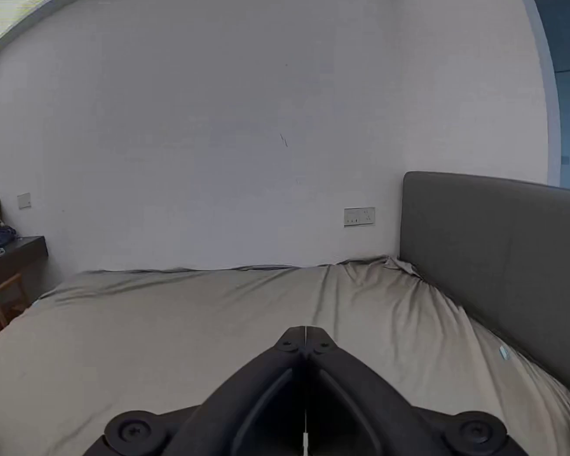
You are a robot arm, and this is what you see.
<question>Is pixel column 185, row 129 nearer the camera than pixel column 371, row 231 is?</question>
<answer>Yes.</answer>
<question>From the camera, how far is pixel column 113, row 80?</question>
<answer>Around 972 millimeters.</answer>
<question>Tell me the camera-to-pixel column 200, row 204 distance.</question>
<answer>Around 1190 millimeters.</answer>
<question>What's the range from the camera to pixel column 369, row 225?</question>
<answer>Around 1296 millimeters.</answer>
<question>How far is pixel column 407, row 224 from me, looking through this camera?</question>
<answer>Around 1208 millimeters.</answer>
